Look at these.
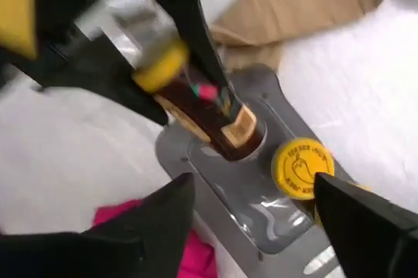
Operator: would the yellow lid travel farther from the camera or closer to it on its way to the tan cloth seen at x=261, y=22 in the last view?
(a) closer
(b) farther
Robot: (b)
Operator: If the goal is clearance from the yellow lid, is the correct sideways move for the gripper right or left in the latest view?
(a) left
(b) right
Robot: (a)
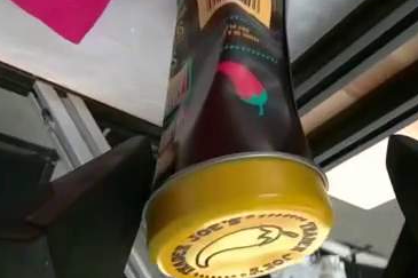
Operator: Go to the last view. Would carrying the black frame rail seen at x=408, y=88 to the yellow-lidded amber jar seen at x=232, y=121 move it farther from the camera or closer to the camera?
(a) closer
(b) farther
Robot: (a)
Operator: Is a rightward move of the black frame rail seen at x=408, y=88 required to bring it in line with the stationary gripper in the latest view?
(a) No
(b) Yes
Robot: (a)
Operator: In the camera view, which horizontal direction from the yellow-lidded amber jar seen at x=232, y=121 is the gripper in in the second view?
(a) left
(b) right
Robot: (b)
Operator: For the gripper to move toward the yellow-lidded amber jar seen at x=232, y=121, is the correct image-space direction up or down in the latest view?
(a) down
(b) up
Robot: (b)
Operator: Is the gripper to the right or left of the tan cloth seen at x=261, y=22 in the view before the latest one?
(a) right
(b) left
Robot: (b)
